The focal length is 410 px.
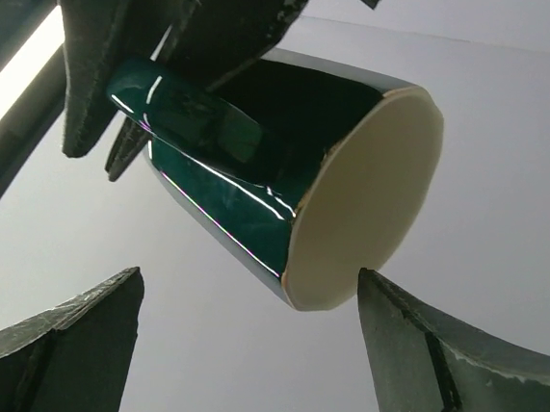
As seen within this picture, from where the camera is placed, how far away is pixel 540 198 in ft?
1.952

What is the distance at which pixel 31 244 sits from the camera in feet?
2.031

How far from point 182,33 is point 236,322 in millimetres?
458

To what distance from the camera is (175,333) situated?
0.524 meters

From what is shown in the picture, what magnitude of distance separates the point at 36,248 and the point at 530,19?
84.2 centimetres

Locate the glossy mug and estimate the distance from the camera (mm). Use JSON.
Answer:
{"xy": [233, 200], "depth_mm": 118}

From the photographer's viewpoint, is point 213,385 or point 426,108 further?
point 213,385

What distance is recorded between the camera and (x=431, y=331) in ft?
0.294

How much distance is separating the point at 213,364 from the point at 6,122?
246.5 centimetres

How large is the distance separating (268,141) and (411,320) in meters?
0.056

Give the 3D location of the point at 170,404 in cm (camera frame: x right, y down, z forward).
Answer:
(-12.5, 23.9, 48.9)

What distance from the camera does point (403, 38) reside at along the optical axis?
77.2 cm

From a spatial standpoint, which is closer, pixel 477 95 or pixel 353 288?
pixel 353 288

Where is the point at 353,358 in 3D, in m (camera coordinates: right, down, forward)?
(0.091, 0.178, 0.479)

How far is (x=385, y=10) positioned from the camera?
759mm

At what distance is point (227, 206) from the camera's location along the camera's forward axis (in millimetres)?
120

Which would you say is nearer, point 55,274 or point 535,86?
point 55,274

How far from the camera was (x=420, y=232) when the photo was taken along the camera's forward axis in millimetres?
605
